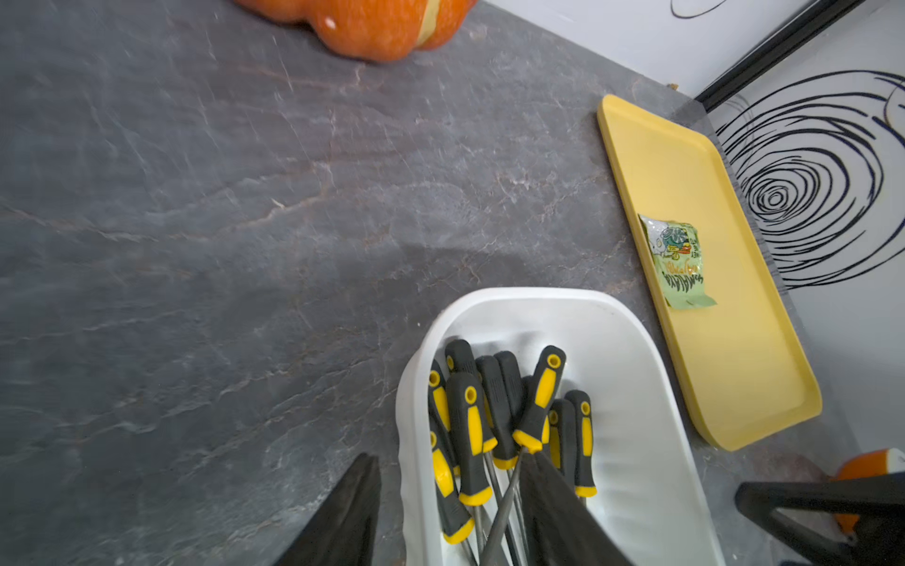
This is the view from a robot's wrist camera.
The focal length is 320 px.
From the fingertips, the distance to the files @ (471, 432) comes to 7.7 cm.
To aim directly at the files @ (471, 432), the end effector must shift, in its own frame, down.
